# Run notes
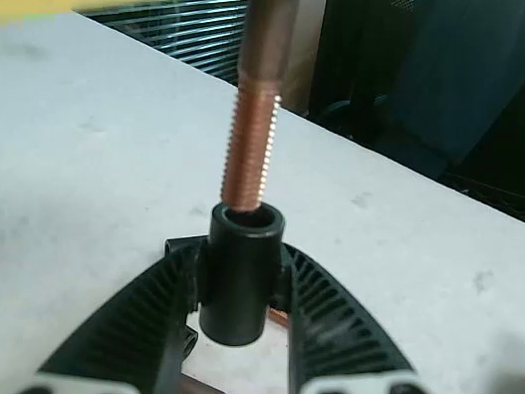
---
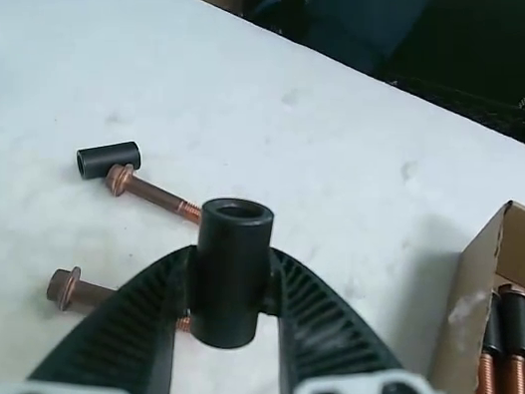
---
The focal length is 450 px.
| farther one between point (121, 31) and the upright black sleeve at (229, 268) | point (121, 31) |
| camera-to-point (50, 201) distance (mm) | 250 |
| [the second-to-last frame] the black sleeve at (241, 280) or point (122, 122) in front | black sleeve at (241, 280) |
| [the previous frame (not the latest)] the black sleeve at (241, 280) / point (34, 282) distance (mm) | 186 |
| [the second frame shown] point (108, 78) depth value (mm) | 343 |
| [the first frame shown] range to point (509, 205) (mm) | 476 |
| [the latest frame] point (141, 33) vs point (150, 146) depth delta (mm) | 101 |
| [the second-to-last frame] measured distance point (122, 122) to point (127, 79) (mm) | 101 |
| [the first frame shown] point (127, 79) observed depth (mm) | 500 |
